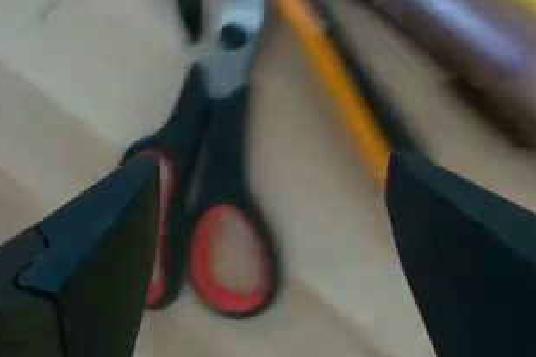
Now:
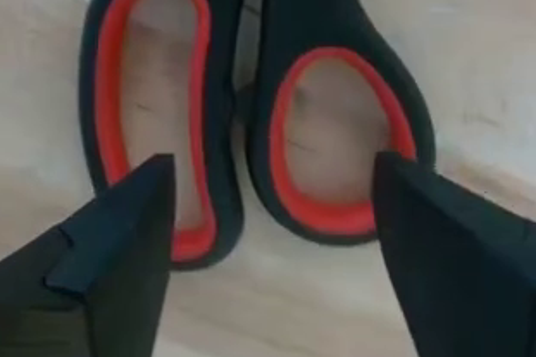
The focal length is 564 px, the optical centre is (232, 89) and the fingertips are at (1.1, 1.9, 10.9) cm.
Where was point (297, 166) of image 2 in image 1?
[212, 265]
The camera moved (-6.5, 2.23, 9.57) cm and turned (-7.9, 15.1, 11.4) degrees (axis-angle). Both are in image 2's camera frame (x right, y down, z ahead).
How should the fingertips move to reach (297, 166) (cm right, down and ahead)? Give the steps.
In image 1: (212, 265)
Lens distortion: small
Corrected for the turn = (212, 265) rotated by (7.9, -15.1, -11.4) degrees = (91, 203)
Disparity in x = 91 − 297 = -206 px
Pixels from centre = 91 − 232 = -141 px
Depth = (focal length × move right − pixels from centre × move ahead) / disparity = (564 × (-6.5) − (-141) × 9.57) / (-206) = (-3666 − (-1349.37)) / (-206) = -2316.63 / (-206) = 11.2 cm
Right of the camera = (x − centre x) × depth / focal length = (297 − 232) × 11.2 / 564 = 1.3 cm
Down from the camera = (y − centre y) × depth / focal length = (166 − 89) × 11.2 / 564 = 1.5 cm
Offset = (right, down, depth) − fingertips = (1.3, 1.5, 11.2) − (1.1, 1.9, 10.9) = (0.2, -0.4, 0.3) cm
Is that point where the fingertips would close? yes
